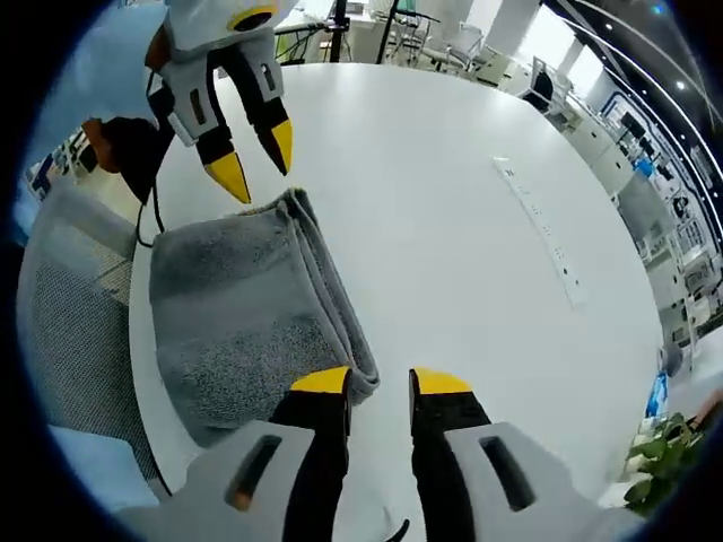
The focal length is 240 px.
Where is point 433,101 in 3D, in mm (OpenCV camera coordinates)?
(141, -366, 433)

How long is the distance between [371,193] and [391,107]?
0.242m

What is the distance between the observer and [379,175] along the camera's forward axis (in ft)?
0.942

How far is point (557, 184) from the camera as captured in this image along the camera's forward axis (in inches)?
15.42

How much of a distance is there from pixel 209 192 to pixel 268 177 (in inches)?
3.17

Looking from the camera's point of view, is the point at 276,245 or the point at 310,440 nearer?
the point at 310,440

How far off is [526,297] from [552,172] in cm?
39.0

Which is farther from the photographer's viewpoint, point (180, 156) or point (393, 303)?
point (180, 156)

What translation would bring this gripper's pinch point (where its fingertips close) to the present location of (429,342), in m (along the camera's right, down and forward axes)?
(0.043, 0.017, 0.079)

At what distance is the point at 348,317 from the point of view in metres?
0.184

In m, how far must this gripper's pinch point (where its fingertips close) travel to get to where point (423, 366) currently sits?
0.085

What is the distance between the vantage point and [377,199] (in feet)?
0.882

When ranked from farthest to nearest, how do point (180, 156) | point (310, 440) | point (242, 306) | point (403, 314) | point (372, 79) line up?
point (372, 79)
point (180, 156)
point (403, 314)
point (242, 306)
point (310, 440)

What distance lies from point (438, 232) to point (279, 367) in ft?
0.696

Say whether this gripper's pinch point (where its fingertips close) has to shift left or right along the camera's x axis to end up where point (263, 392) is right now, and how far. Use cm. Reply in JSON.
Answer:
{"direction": "left", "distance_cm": 8.7}

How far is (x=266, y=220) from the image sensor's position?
0.193 metres

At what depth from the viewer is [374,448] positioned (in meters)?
0.158

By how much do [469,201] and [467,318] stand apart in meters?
0.163

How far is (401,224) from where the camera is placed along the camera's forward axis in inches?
10.15

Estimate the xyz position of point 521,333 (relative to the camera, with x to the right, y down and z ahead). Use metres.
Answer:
(0.171, 0.079, 0.224)

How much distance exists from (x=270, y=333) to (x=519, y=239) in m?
0.319

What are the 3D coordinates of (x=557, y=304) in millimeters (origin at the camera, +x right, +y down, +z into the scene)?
(257, 56, 251)

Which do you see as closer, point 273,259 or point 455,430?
point 455,430

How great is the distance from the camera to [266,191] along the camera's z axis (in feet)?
0.822

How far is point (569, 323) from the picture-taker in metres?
0.242

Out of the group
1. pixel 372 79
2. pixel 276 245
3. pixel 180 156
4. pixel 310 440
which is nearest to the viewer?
pixel 310 440

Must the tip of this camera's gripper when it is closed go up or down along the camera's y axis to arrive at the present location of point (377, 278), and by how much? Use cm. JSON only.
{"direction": "up", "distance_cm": 4.2}
